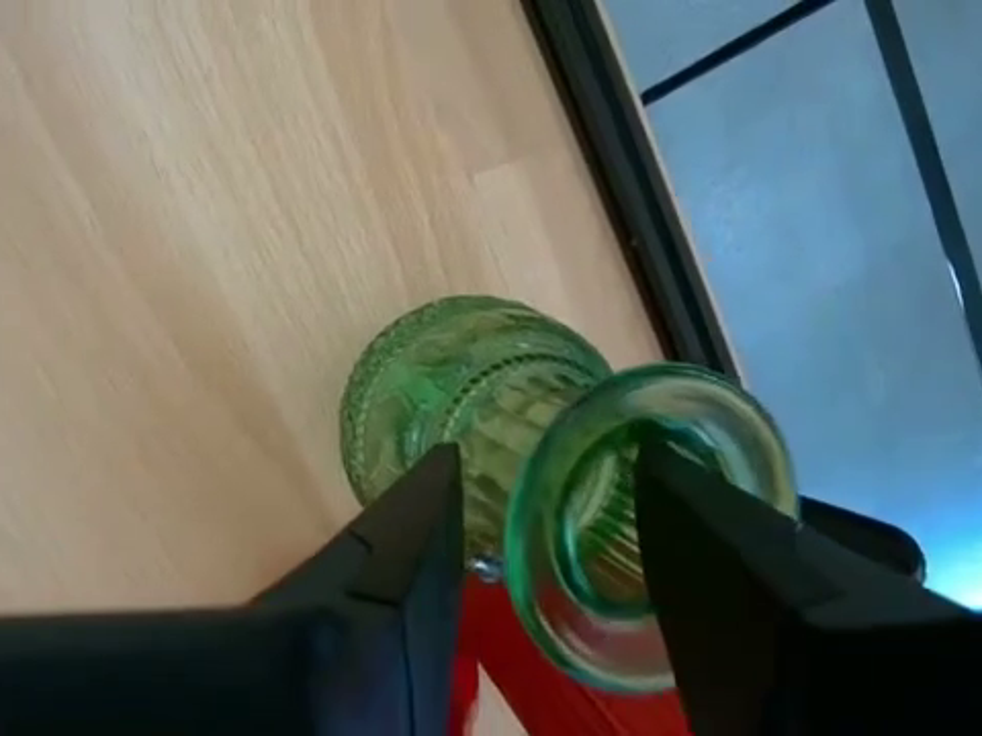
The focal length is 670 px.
Does reaching the green vase at 481,377 mean moving the hand left or right?
Answer: left
Distance the end effector must still advance to come level with the green vase at 481,377? Measure in cm. Roughly is fine. Number only.
Answer: 5
